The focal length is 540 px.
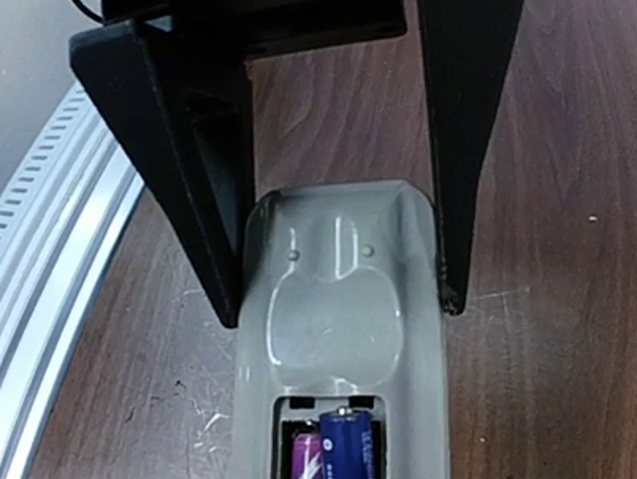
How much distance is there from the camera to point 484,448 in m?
0.230

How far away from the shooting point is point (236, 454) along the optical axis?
0.361 feet

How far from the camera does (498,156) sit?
12.77 inches

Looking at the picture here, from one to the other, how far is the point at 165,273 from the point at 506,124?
238 mm

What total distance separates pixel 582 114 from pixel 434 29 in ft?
0.967

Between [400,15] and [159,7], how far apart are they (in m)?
0.068

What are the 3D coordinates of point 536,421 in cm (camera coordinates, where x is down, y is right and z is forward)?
(8.7, 10.3, 23.2)

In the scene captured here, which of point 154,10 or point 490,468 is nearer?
point 154,10

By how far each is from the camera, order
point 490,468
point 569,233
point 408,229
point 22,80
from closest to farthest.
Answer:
point 408,229, point 490,468, point 569,233, point 22,80

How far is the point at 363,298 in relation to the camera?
0.379ft

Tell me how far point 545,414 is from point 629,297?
3.28 inches

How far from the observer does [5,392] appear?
278 mm

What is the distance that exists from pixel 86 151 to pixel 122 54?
1.036 ft

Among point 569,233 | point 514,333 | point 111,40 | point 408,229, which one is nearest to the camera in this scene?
point 111,40

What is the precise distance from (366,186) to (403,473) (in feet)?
0.222

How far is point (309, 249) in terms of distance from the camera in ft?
0.403

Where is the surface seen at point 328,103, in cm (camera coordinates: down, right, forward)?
(-9.6, 0.7, 37.2)

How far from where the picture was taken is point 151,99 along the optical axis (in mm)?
106

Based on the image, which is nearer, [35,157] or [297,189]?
[297,189]

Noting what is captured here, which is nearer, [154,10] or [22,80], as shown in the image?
[154,10]

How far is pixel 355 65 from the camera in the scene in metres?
0.392

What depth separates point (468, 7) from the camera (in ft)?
0.295

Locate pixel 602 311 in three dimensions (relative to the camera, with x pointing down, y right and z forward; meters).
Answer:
(0.039, 0.150, 0.256)
